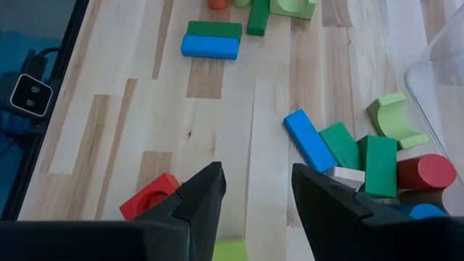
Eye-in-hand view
Using the camera on the wrist, should the hand be nudged up or down to point right at the red arch located at x=148, y=197?
A. up
B. down
Answer: B
Left or right: where is the pale green arch located at x=391, y=118 relative to the jaws?
A. left
B. right
Answer: B
Along the tool's pointing axis, how far past the tip is the blue bar located at x=309, y=140?
A. 43 mm
B. 148 mm
C. 276 mm
D. 79 mm
Answer: B
Vertically, in the tool's frame, how far is it from the tool tip's line to the red cylinder located at x=427, y=172?
A. 47 mm up
B. 47 mm down
Answer: B
Quick check: fingertips to the red cylinder located at x=427, y=172, along the approach axis, how far?
A. 153 mm
B. 80 mm
Answer: B
Given the gripper's current pointing direction, how far ahead of the fingertips is the red arch located at x=148, y=197?
A. 74 mm
B. 115 mm
Answer: B
Estimate the left/right move needed to align the gripper with the red arch located at x=148, y=197.
A. 106 mm to the right
B. 106 mm to the left
Answer: B
The gripper needs to line up with the red cylinder located at x=427, y=172; what side-to-side move does that take?
A. 155 mm to the right
B. 155 mm to the left
Answer: A
